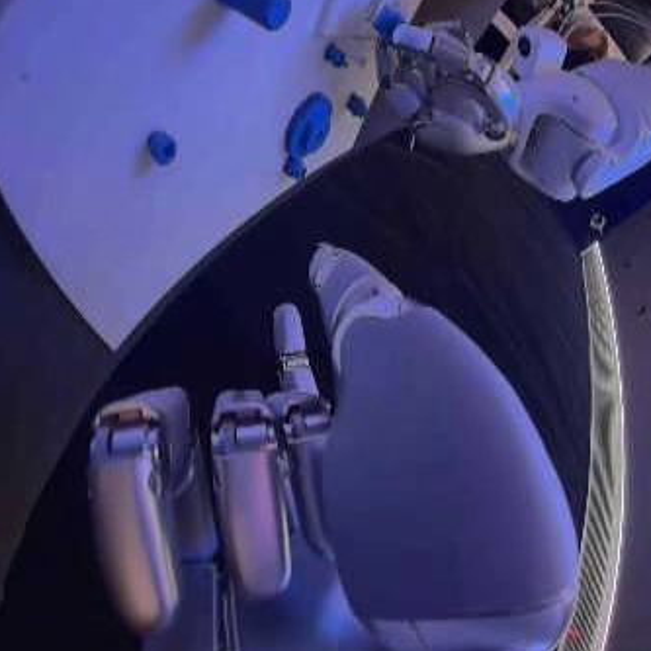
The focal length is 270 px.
**Can you tell how far the spot at pixel (509,217) is from the camera?
A: 132 cm
B: 92 cm
C: 189 cm**
A

**10 cm: is the spot at pixel (131,325) farther than that from the camera?
A: Yes
B: No**
A

**Give the depth of the spot at pixel (137,274) relative to the camera.
A: 27 cm
B: 12 cm
C: 18 cm
D: 40 cm**
C

